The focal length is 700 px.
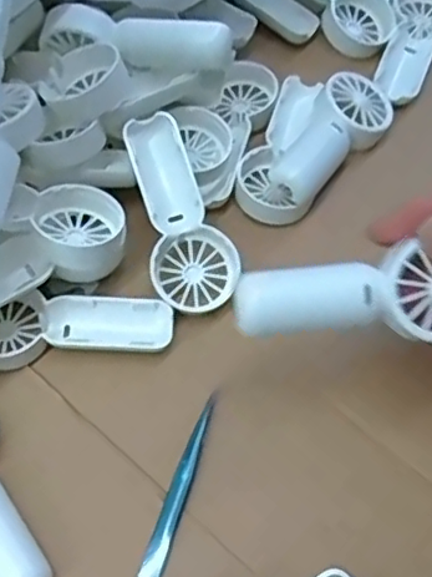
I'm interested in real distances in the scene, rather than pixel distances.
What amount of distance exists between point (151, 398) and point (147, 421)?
0.01 meters

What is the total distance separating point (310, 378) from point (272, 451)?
4.4 centimetres

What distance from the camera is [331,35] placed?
19.30 inches

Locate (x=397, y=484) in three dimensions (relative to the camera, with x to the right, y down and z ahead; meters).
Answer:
(0.089, 0.096, 0.343)

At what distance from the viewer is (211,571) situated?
12.36 inches

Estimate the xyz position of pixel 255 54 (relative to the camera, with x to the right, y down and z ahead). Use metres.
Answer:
(0.027, -0.163, 0.503)

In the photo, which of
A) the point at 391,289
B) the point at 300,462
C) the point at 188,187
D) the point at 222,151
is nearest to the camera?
the point at 391,289

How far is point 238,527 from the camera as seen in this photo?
32.7 cm

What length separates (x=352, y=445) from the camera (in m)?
0.35

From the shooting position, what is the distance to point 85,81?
40.6cm

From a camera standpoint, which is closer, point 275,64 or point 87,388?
point 87,388

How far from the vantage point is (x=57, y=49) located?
1.318 ft

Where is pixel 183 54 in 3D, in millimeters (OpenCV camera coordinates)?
(-18, -131, 401)

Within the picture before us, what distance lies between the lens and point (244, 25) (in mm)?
483

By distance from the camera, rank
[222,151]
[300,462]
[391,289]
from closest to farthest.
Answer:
[391,289] < [300,462] < [222,151]

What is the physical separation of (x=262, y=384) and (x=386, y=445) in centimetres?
6.9

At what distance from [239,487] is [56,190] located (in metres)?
0.18

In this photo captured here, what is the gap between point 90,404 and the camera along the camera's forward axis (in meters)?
0.36

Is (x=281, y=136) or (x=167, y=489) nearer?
(x=167, y=489)

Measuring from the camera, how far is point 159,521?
1.055 ft

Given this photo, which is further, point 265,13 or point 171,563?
point 265,13

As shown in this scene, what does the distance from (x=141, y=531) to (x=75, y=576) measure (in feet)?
0.12
